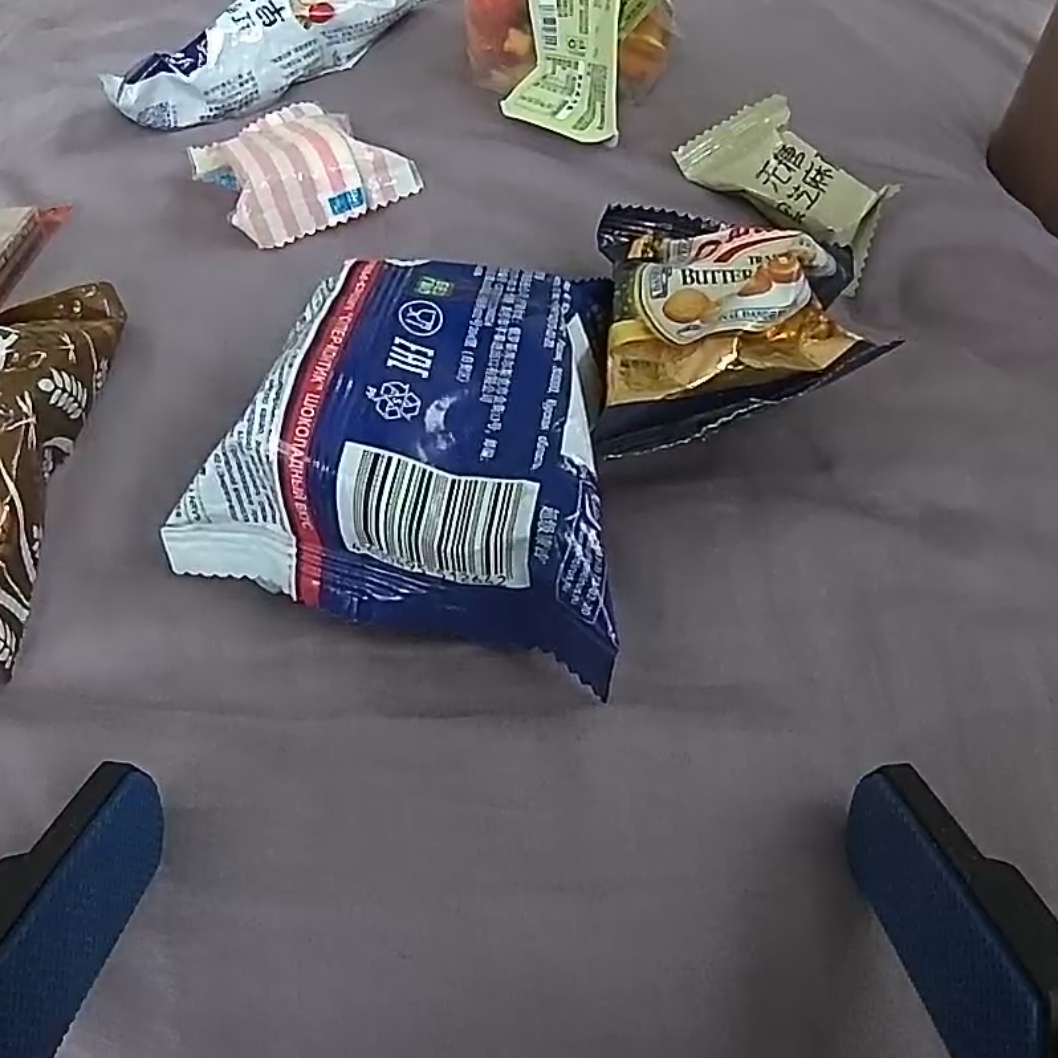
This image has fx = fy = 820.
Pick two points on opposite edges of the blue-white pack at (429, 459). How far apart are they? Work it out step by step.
True size ≈ 5.8 cm
Edge pixels: (381, 624), (487, 267)
Size in pixels = √((487 - 381)² + (624 - 267)²) = 372 px
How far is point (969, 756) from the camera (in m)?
0.112
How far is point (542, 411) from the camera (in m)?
0.107
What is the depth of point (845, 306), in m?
0.174
